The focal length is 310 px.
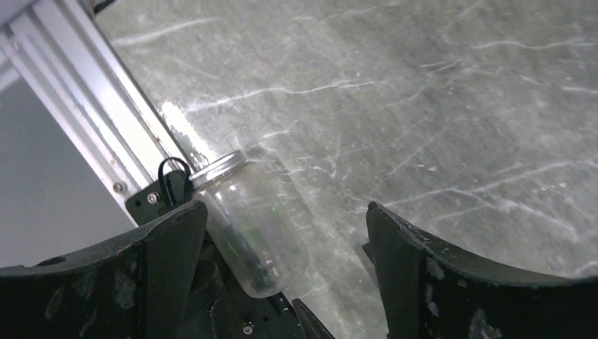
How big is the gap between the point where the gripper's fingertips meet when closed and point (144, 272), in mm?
73

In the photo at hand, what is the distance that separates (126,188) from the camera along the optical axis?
318mm

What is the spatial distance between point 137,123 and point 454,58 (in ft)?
1.073

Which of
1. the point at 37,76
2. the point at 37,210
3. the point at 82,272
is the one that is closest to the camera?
the point at 82,272

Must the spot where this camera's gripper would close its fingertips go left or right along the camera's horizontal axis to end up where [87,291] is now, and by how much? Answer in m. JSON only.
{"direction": "left", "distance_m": 0.040}

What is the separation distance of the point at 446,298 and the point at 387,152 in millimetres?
259

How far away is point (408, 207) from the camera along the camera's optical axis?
327mm

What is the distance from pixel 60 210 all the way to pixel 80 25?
19.0 cm

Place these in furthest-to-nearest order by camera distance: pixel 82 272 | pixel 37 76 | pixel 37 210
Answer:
1. pixel 37 210
2. pixel 37 76
3. pixel 82 272

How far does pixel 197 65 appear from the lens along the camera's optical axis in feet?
0.993

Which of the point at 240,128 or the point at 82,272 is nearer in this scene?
the point at 82,272

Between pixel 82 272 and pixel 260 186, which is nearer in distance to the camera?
pixel 82 272

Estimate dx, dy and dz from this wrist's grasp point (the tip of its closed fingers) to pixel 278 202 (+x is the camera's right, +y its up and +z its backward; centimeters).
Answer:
(-1.4, -1.5, -17.1)

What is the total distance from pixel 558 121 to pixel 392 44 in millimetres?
193

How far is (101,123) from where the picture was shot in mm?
307

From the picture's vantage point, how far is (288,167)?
1.048 feet

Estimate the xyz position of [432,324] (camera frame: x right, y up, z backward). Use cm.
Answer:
(3.4, -3.9, -7.7)

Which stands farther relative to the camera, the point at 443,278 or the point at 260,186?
the point at 260,186

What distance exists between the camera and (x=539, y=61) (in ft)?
0.998

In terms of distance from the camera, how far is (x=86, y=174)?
1.034 ft

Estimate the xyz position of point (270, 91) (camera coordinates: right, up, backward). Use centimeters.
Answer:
(-2.8, 8.1, -30.7)

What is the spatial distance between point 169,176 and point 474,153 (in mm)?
318

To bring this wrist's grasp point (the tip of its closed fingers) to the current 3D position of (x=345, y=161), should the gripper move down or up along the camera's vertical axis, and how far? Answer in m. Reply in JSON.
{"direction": "up", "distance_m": 0.028}

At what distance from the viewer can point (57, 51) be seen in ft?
0.973

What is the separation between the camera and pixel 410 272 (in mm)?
92

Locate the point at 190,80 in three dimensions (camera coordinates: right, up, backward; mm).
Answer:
(-109, 92, -305)

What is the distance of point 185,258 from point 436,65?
0.295 metres
